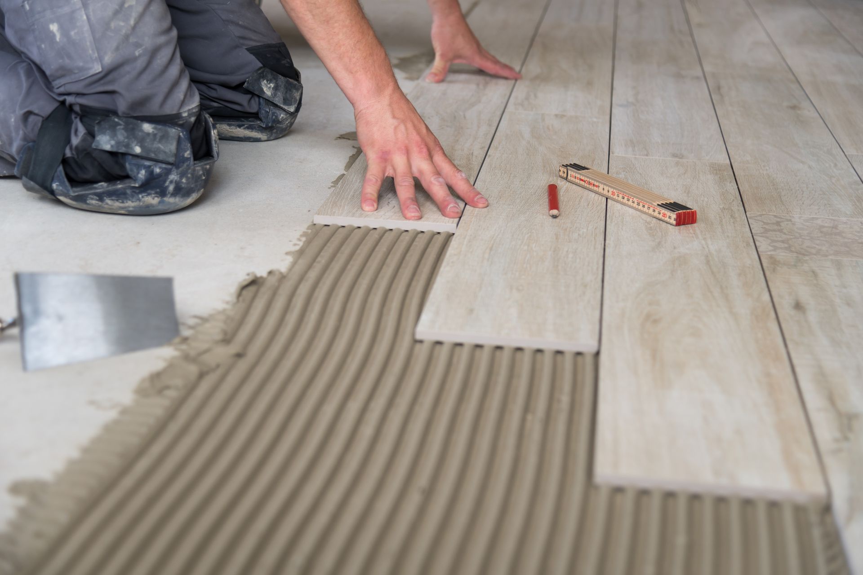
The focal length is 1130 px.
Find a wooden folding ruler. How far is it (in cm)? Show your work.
Position in the image: (627, 195)
Endpoints: (560, 167), (695, 221)
Apparent size = sqrt((695 - 560)^2 + (221 - 167)^2) = 145 px
Physical size ≈ 21.1 cm
Depth = focal length * physical size / apparent size = 1130 * 21.1 / 145 = 164.4 cm
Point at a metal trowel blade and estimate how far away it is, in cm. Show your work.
Position in the image: (91, 316)
Endpoints: (18, 320), (175, 309)
Apparent size = sqrt((175 - 18)^2 + (320 - 309)^2) = 157 px
Physical size ≈ 18.1 cm
Depth = focal length * physical size / apparent size = 1130 * 18.1 / 157 = 130.3 cm
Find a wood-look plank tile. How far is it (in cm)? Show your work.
Position in the image: (696, 350)
Endpoints: (657, 159), (724, 492)
Apparent size = sqrt((724 - 657)^2 + (492 - 159)^2) = 340 px
Physical size ≈ 39.3 cm
Depth = focal length * physical size / apparent size = 1130 * 39.3 / 340 = 130.6 cm
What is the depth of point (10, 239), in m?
1.53
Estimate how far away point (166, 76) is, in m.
1.60
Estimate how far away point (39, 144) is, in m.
1.57
